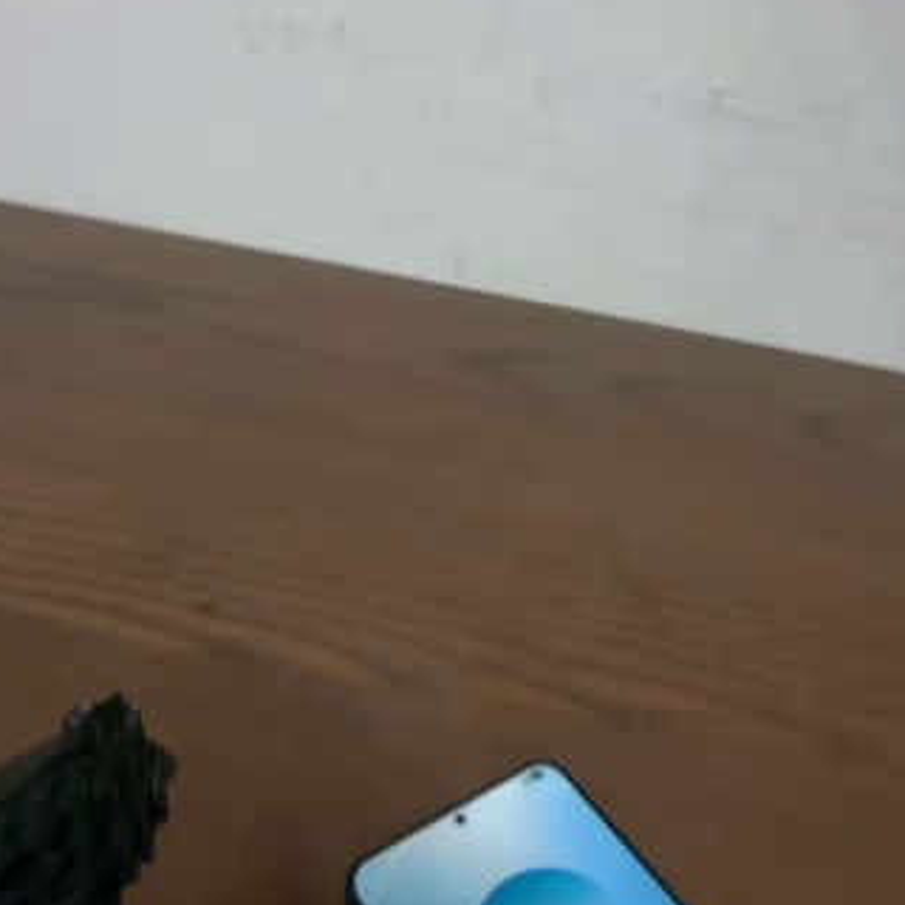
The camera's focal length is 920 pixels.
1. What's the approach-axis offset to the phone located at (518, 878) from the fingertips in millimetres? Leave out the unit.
105
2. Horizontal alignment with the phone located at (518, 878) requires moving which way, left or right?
left
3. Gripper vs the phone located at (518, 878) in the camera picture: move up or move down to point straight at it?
down
